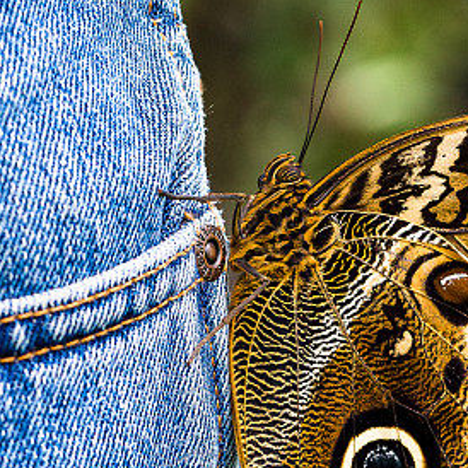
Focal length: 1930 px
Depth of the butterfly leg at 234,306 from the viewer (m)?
0.325 m
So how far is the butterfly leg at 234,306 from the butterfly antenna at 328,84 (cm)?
4.6 cm
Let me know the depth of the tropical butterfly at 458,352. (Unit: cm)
33.2 cm
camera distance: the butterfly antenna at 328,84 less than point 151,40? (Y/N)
N
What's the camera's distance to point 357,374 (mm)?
333 mm
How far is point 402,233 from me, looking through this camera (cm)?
33.3 cm
